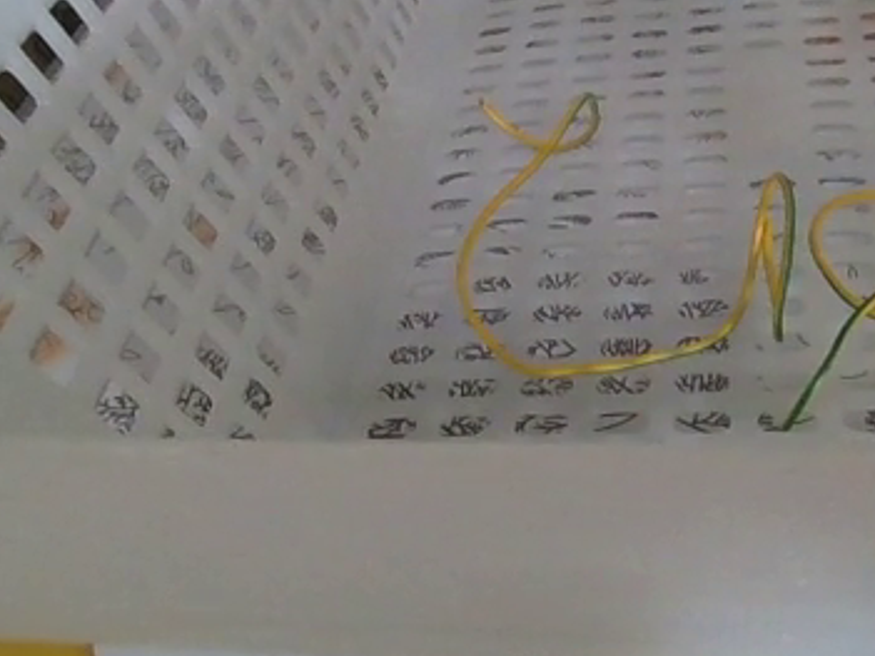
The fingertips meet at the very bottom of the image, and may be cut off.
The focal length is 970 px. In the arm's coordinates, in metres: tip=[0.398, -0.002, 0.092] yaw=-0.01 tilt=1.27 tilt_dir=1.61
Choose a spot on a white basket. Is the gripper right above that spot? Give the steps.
White basket: pixel (163, 138)
Going straight down, the gripper lands at: (570, 626)
Gap right in the image: about -0.080 m
Gap up in the image: about 0.109 m
Image right, in the arm's axes = (cos(yaw), sin(yaw)) = (cos(-0.01), sin(-0.01)) = (1.000, -0.010)
Image up, in the arm's axes = (-sin(yaw), cos(yaw)) = (0.010, 1.000)
Move = gap right * image right + gap up * image up = -0.080 * (1.000, -0.010) + 0.109 * (0.010, 1.000) = (-0.079, 0.110) m
New position = tip + move = (0.398, -0.002) + (-0.079, 0.110) = (0.319, 0.108) m
Length of the move = sqrt((-0.079)^2 + 0.110^2) = 0.135 m
Lined up (within 0.02 m)? 0.135 >= 0.02, so no
